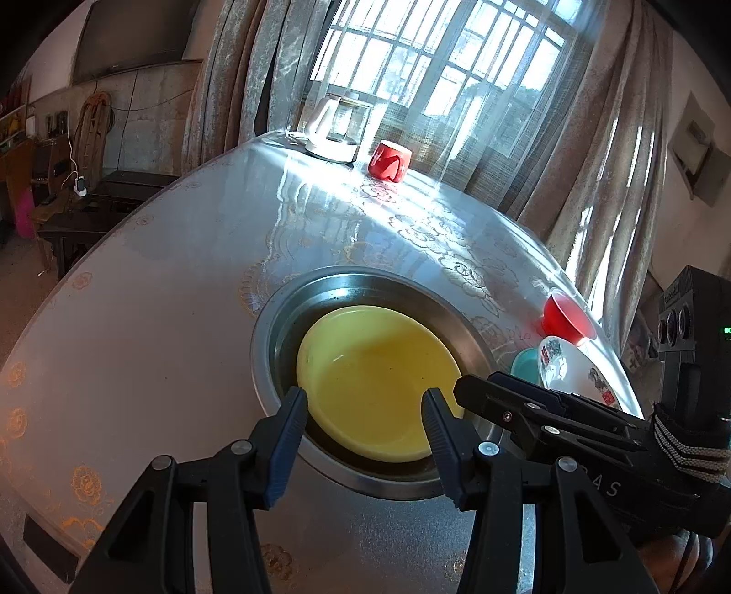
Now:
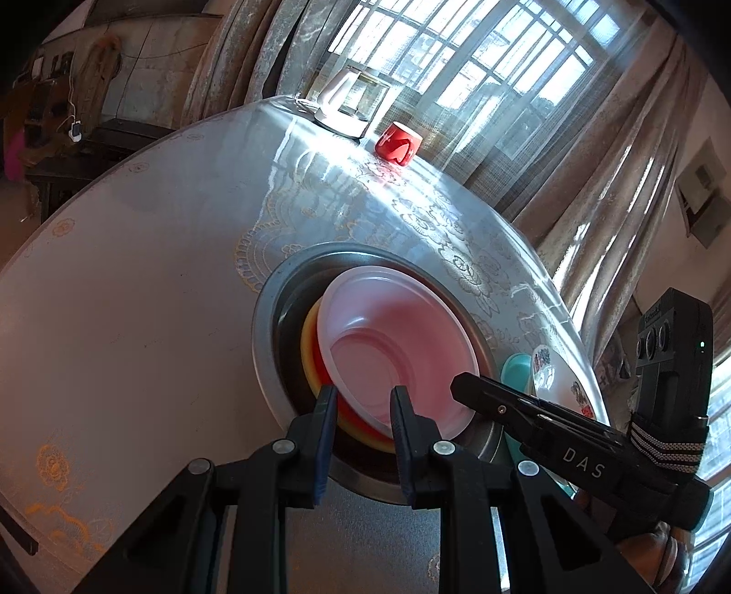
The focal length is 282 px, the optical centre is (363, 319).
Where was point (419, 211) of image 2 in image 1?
[416, 225]
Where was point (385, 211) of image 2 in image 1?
[382, 230]
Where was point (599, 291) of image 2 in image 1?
[614, 274]
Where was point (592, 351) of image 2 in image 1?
[617, 335]
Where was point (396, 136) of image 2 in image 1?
[386, 154]
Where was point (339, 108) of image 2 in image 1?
[327, 136]
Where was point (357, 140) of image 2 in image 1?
[351, 164]
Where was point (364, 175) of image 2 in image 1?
[359, 198]
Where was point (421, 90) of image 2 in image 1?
[407, 103]
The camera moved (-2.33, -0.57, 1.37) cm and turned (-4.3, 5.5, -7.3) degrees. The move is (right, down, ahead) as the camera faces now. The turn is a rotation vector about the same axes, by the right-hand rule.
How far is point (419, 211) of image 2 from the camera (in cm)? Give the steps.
In image 1: (416, 225)
Lens distortion: too large to triangulate
Depth by eye ≈ 45.5 cm
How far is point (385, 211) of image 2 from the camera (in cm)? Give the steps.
In image 1: (382, 230)
Lens distortion: small
With the camera's turn undone = (382, 230) rotated by (4.3, -5.5, 7.3) degrees = (368, 208)
Shift in x = 368 − 385 = -17 px
Pixels from centre = 368 − 363 = 5 px
Depth = (focal length × move right − pixels from centre × move ahead) ÷ shift = (282 × (-2.33) − 5 × 1.37) ÷ (-17) = (-657.06 − 6.85) ÷ (-17) = -663.91 ÷ (-17) = 39.1 cm
